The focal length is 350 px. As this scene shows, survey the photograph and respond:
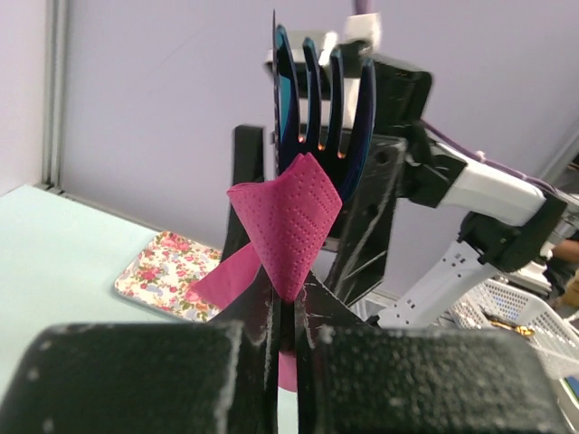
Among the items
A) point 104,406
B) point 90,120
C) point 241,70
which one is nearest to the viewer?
point 104,406

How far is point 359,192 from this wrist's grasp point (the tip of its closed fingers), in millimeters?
87

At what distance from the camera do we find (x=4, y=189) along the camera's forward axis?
732mm

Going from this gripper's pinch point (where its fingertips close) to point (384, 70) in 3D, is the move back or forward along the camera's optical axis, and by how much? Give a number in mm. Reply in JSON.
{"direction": "forward", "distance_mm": 114}

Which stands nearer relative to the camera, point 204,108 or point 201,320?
point 201,320

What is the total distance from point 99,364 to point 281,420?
0.61 metres

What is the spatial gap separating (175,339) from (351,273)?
0.21 meters

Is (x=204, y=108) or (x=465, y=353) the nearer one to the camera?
(x=465, y=353)

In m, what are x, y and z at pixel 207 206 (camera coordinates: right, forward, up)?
(-0.209, 0.870, 0.032)

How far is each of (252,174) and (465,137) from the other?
649mm

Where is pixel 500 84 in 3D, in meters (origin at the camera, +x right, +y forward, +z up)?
(0.412, 0.693, 0.268)

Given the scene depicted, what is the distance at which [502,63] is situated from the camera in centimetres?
67.5

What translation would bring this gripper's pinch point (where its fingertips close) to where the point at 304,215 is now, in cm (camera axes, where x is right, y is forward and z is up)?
(0.5, -5.4, 1.9)

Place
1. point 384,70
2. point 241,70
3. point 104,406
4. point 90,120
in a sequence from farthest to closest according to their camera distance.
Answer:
point 90,120
point 241,70
point 384,70
point 104,406

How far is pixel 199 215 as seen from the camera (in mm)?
884

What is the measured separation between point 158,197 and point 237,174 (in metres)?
0.68

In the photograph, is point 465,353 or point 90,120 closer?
point 465,353

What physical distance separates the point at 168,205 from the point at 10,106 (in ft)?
1.18

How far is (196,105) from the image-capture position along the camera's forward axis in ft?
2.49

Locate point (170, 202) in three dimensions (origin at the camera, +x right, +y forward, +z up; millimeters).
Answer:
(-302, 872, 44)

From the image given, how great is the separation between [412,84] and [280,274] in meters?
0.24

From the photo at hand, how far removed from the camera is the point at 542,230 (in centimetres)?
43.4

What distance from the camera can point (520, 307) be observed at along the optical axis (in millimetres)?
1093

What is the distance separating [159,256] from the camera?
0.75 meters

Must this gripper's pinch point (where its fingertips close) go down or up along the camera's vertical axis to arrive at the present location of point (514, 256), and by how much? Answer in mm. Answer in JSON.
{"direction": "down", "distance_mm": 31}

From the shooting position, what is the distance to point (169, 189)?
85.6cm

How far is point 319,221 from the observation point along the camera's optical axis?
99 mm
